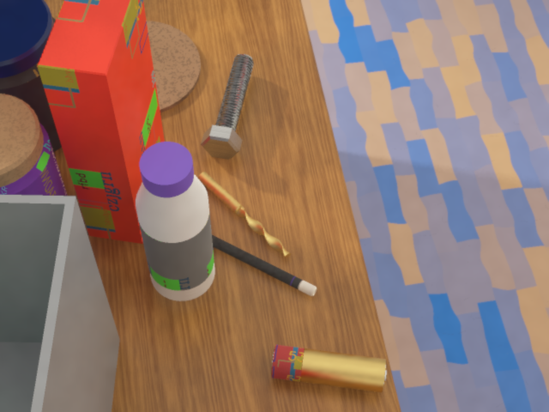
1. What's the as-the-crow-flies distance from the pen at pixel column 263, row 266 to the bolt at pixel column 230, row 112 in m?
About 0.12 meters, straight-line.
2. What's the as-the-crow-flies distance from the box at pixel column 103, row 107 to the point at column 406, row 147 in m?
About 0.99 meters, straight-line.
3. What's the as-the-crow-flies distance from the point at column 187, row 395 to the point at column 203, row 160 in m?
About 0.18 meters, straight-line.
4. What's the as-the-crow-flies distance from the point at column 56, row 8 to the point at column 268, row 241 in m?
About 0.28 meters, straight-line.
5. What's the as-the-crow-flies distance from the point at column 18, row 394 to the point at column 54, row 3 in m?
About 0.34 meters, straight-line.
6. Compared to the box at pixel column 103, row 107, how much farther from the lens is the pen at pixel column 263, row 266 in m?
Roughly 0.11 meters.
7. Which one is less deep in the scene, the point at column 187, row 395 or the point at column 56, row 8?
The point at column 187, row 395, by the look of it.
